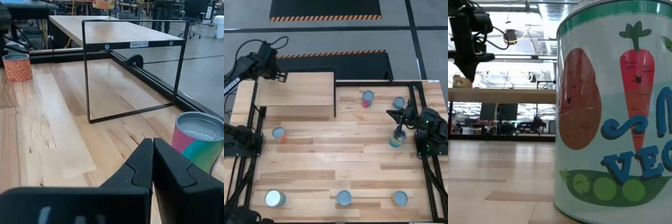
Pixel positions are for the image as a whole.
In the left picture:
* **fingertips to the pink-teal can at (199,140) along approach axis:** 10.2 centimeters
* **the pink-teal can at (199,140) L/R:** Right
